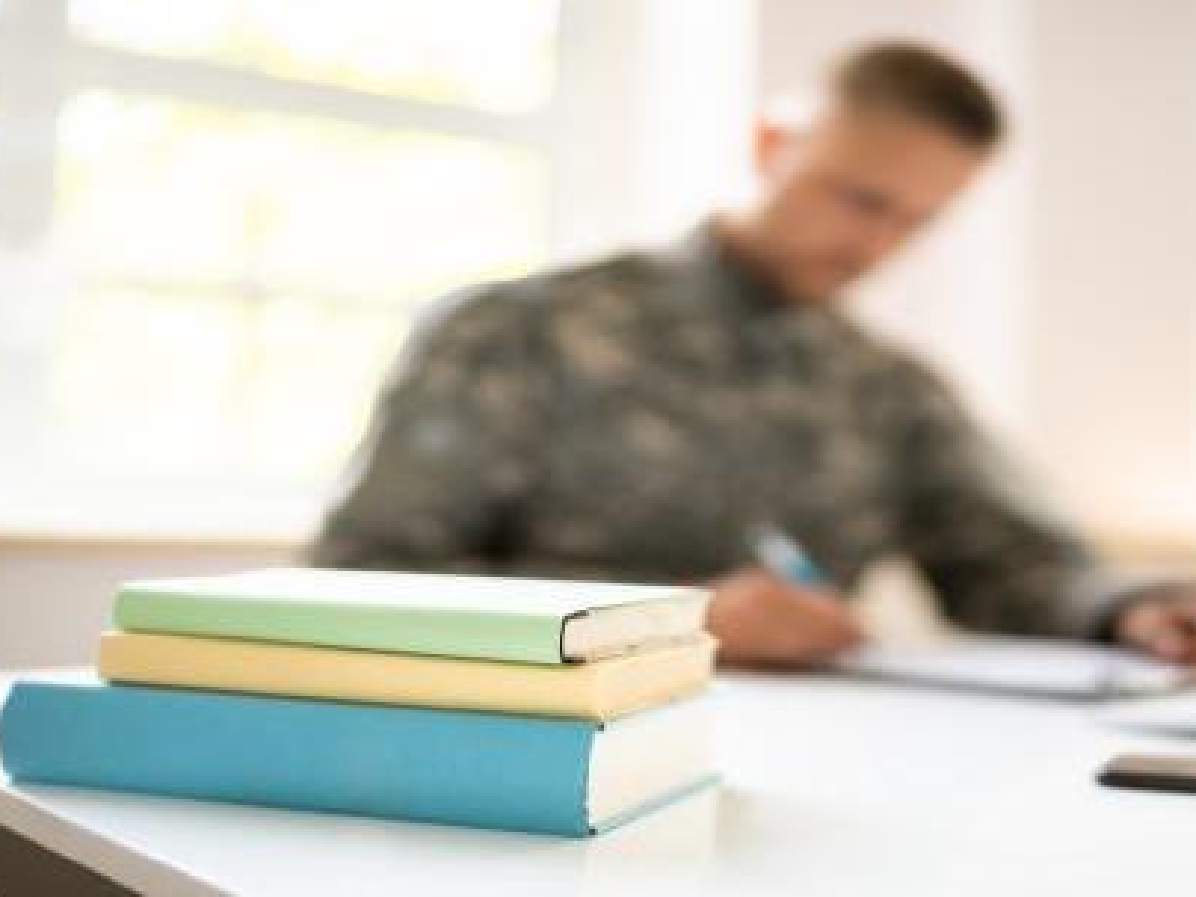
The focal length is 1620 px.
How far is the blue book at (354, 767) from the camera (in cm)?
63.4
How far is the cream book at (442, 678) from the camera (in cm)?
63.3
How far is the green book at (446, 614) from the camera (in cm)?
64.5
